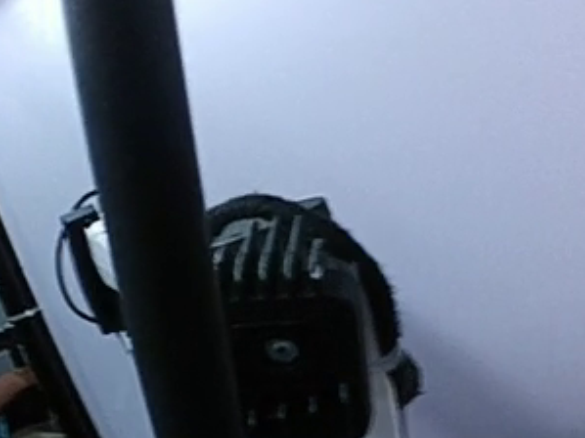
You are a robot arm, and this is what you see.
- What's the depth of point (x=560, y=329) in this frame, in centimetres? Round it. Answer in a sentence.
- In this image, the depth of point (x=560, y=329) is roughly 69 centimetres.
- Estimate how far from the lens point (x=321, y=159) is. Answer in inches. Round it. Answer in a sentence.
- The distance between the lens and point (x=321, y=159) is 27 inches.
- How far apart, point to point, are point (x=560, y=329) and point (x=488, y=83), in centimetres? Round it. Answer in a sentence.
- The straight-line distance between point (x=560, y=329) and point (x=488, y=83) is 28 centimetres.
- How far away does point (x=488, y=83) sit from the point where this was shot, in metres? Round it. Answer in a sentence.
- Along the camera's viewing axis, point (x=488, y=83) is 0.66 metres out.
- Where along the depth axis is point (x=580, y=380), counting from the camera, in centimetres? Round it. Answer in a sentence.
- Seen from the camera, point (x=580, y=380) lies at a depth of 70 centimetres.
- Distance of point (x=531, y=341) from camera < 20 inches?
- no
